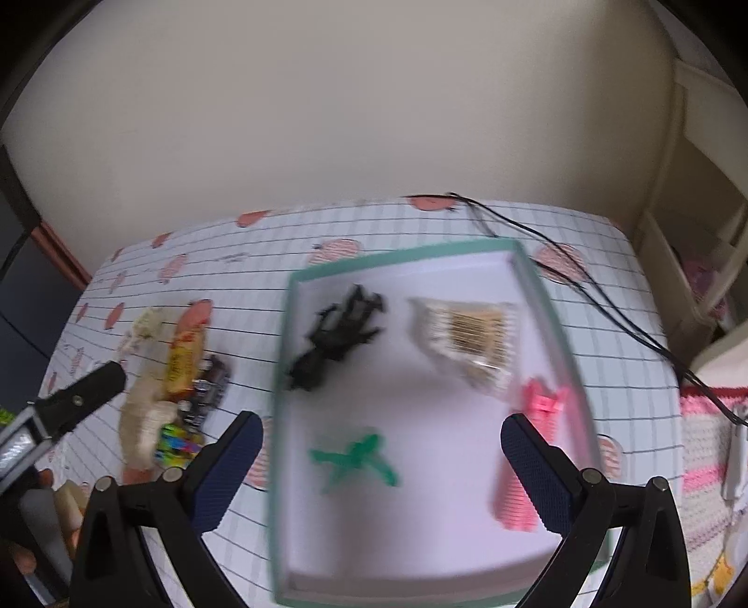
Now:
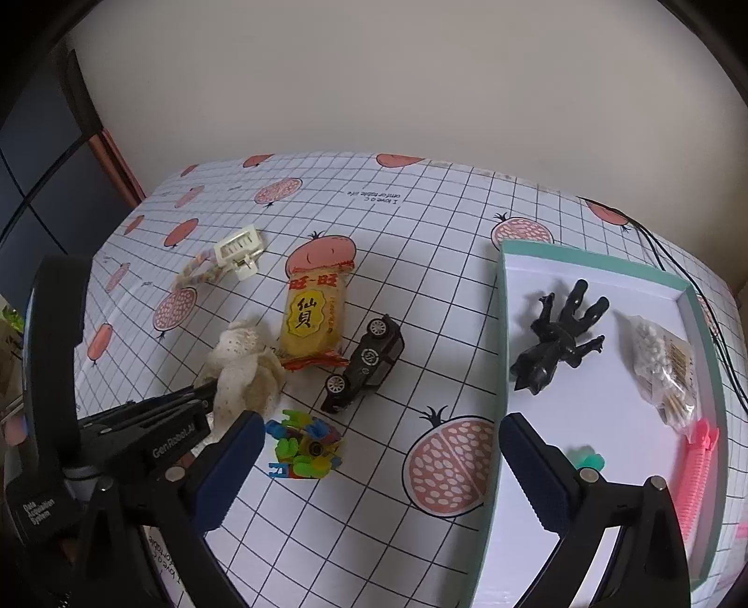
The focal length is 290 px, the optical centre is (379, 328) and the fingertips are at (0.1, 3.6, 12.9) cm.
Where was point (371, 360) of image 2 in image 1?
[205, 387]
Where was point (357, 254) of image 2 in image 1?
[213, 311]
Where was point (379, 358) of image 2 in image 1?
[210, 385]
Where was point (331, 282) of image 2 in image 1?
[190, 339]
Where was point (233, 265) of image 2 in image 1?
[142, 338]
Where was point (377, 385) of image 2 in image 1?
[211, 403]
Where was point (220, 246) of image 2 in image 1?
[133, 326]
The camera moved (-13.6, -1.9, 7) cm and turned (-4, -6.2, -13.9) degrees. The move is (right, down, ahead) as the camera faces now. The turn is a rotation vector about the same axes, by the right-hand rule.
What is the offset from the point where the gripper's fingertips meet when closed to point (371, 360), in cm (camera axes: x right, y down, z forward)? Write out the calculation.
In image 1: (205, 387)
Lens distortion: too large to triangulate
Depth ~ 17.1 cm
Right of the camera = (x - centre x) * depth / focal length = (371 - 379) * 17.1 / 290 = -0.5 cm
Down from the camera = (y - centre y) * depth / focal length = (360 - 328) * 17.1 / 290 = 1.9 cm
From the fingertips = (right, down, depth) - fingertips = (-0.5, 1.9, 17.1) - (0.1, 3.6, 12.9) = (-0.6, -1.7, 4.2) cm
Would the fingertips close on that exact spot? no
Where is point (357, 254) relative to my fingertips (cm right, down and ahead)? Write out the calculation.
In image 1: (213, 311)
Lens distortion: too large to triangulate
Depth ~ 26.1 cm
Right of the camera ~ -2.1 cm
Down from the camera ~ -6.8 cm
From the fingertips = (right, down, depth) - fingertips = (-2.1, -6.8, 26.1) - (0.1, 3.6, 12.9) = (-2.2, -10.4, 13.2) cm
Would the fingertips close on that exact spot? no
